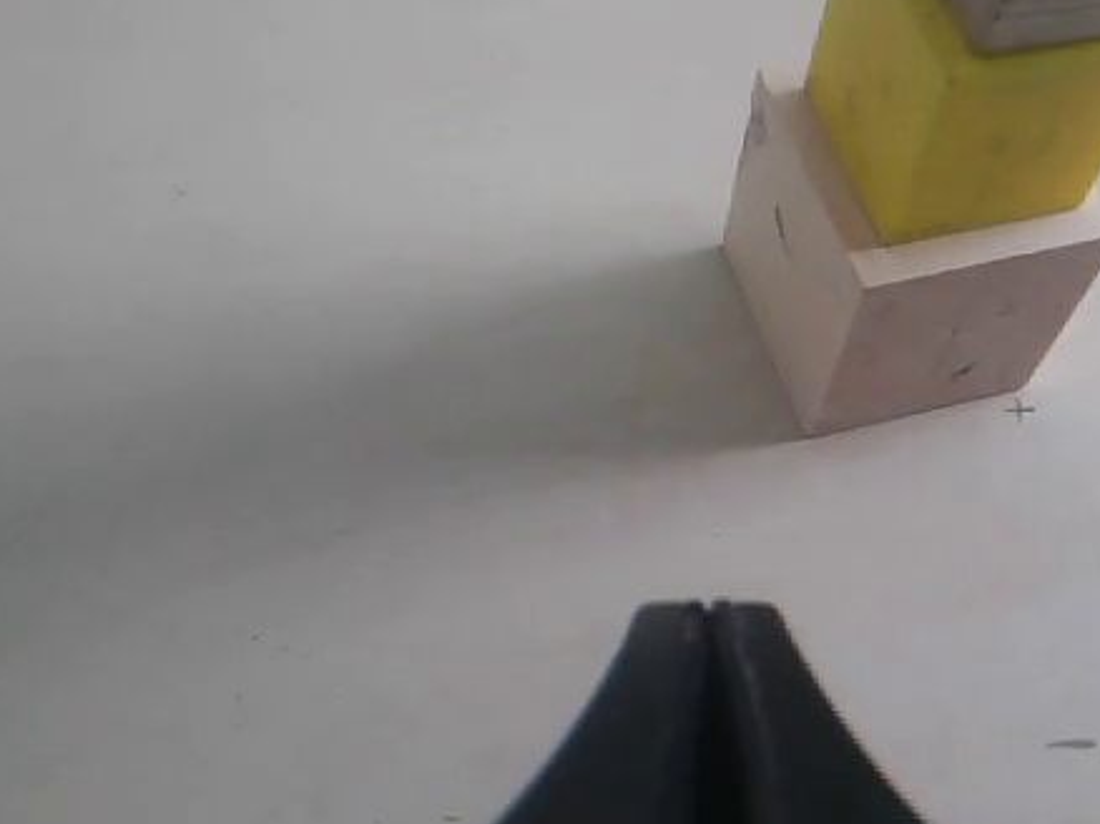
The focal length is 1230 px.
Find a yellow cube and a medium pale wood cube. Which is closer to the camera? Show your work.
Yellow cube: at (958, 139), depth ≈ 29.5 cm
Medium pale wood cube: at (880, 332), depth ≈ 33.7 cm
Comparison: 29.5 < 33.7
Closer to the camera: yellow cube
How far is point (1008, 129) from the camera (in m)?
0.297
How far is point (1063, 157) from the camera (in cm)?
31.5
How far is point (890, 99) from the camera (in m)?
0.302
